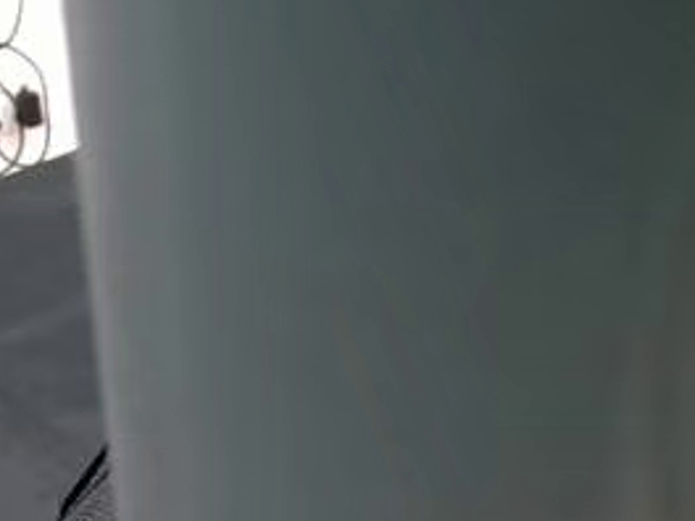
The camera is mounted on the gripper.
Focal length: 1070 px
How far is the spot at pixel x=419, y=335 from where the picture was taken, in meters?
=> Close to 0.04 m.
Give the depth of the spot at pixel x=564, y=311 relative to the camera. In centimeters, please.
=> 4 cm.
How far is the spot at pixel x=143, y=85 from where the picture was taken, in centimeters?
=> It's roughly 4 cm from the lens.
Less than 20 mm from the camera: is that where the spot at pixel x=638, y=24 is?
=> No
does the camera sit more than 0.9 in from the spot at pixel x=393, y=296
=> Yes
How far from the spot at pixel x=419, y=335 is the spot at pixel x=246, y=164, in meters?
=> Around 0.01 m.
